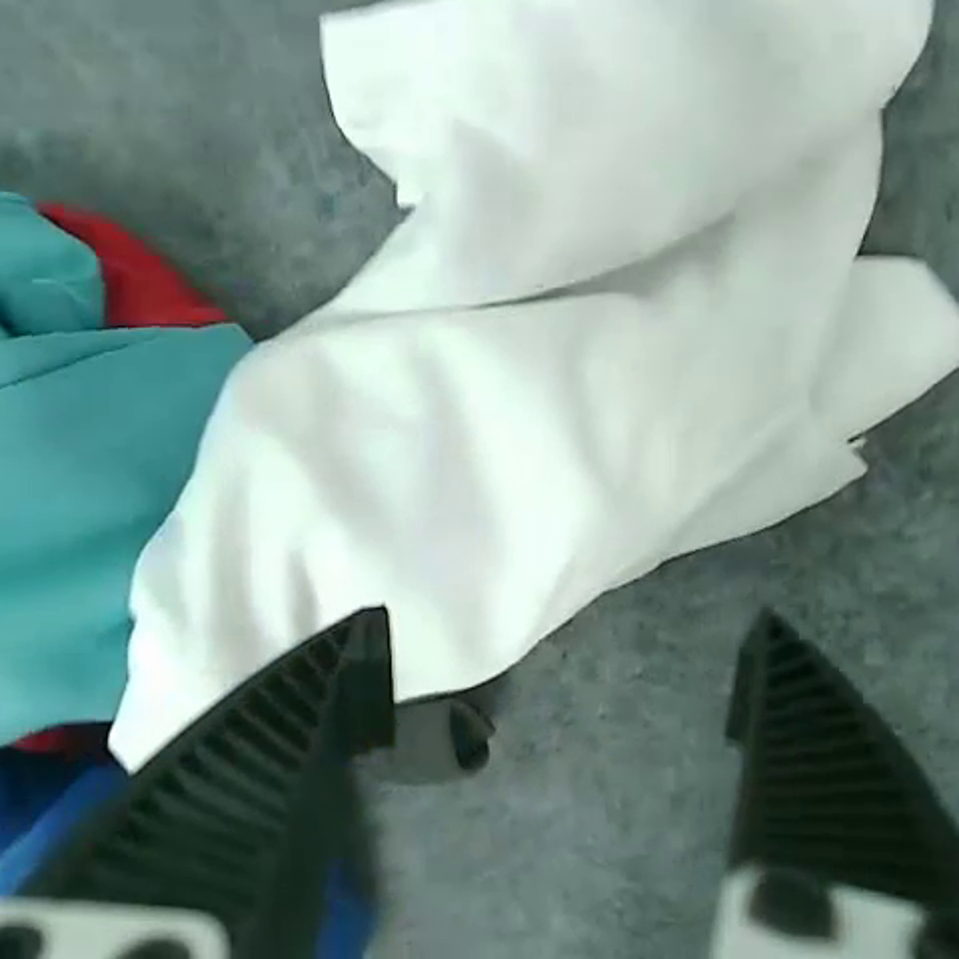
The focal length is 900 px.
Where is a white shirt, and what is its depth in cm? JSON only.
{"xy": [588, 382], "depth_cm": 21.5}
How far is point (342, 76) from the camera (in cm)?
25.1
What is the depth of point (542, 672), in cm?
26.4
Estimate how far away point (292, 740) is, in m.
0.10
